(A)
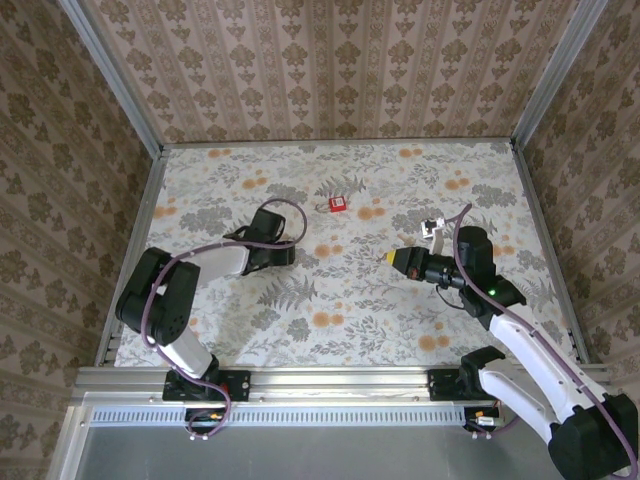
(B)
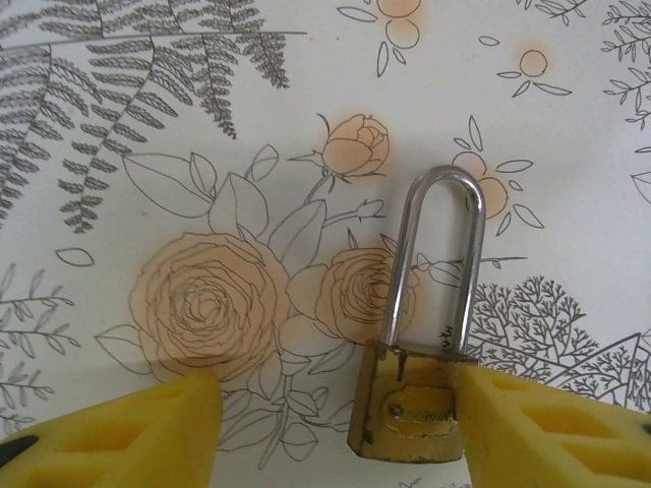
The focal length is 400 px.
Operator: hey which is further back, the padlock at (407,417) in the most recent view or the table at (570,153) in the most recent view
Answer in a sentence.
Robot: That's the table.
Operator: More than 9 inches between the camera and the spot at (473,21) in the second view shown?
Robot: Nope
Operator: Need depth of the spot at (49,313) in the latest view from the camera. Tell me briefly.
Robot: Maybe 3.9 inches.
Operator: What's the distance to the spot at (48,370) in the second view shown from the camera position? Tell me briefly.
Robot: 3.8 inches or so.
